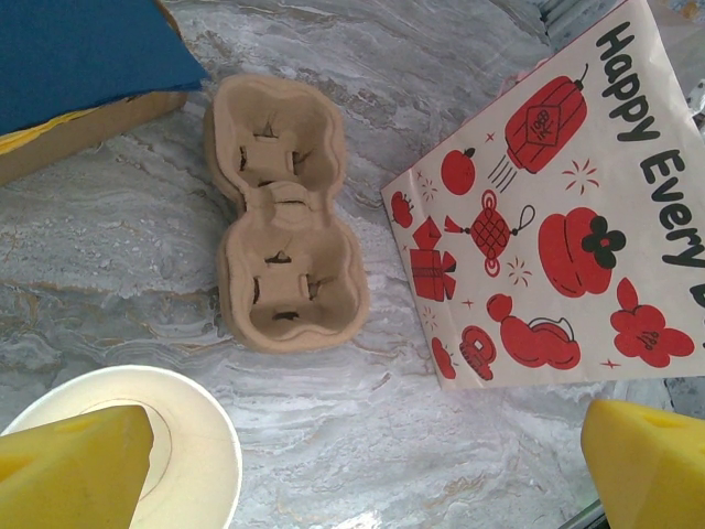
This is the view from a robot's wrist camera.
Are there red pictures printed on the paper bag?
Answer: Yes, the bag has red pictures printed on it.
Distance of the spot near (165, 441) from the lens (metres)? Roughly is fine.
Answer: About 0.26 meters
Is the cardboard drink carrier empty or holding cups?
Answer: Empty
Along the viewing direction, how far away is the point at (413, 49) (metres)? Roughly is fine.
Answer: About 0.53 meters
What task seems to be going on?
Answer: The gripper seems to be about to pick up or move one of the items on the table, though it isn't holding anything yet.
